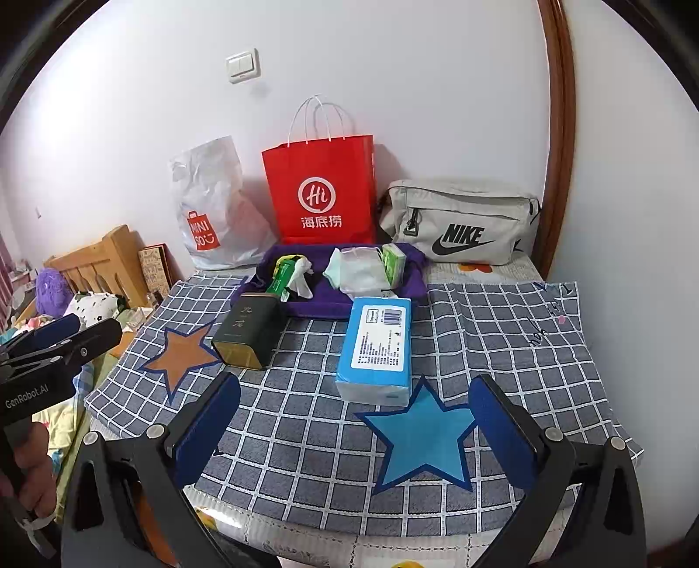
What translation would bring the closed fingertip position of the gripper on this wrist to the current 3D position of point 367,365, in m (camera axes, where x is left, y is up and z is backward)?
(-0.014, -0.046, -0.193)

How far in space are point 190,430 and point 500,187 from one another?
0.76 meters

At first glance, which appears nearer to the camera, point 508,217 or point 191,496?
point 191,496

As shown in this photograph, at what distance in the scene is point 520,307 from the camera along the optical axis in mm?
451

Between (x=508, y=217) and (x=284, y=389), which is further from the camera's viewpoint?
(x=508, y=217)

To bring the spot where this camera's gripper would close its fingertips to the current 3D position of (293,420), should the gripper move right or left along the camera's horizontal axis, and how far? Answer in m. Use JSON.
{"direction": "left", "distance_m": 0.083}

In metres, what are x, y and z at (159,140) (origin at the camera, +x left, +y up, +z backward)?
(0.625, 0.500, -0.577)

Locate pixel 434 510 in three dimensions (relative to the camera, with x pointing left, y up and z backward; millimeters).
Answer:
(-85, -229, -213)

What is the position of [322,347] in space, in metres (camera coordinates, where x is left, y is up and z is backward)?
(0.052, -0.079, -0.426)

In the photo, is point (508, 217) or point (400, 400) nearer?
point (400, 400)

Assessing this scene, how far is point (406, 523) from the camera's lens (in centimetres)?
20.5

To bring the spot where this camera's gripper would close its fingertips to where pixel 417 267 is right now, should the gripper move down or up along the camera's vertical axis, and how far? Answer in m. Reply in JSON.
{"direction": "up", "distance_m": 0.097}

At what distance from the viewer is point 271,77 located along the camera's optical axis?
0.48m

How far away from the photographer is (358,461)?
0.28 m

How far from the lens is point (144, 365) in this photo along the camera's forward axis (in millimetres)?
390

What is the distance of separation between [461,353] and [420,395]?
0.09 m

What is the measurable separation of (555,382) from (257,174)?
811 mm

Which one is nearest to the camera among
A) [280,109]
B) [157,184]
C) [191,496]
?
[191,496]

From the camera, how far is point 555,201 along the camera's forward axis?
0.55 metres

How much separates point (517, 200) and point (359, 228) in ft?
1.23

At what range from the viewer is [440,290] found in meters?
0.51

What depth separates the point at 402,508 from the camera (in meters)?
0.22

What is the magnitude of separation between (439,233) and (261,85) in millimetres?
578

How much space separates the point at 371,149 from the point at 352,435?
557 millimetres

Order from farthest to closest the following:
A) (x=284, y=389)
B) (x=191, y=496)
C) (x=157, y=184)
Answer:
(x=157, y=184)
(x=284, y=389)
(x=191, y=496)

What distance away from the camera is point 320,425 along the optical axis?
0.31m

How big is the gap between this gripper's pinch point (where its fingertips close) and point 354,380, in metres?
0.19
